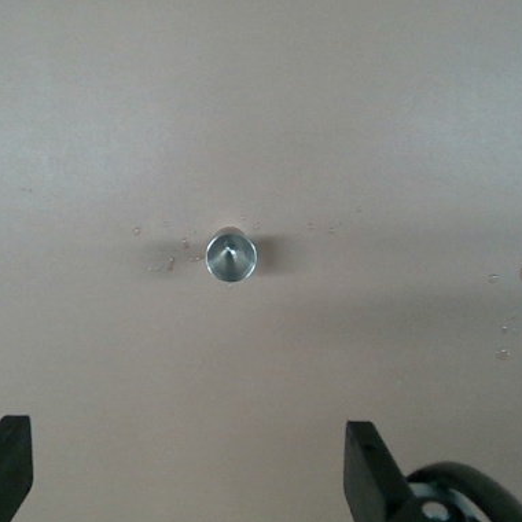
For this frame, decide whether the end effector is aligned with the jigger to within 5.1 cm. Yes or no? Answer: Yes.
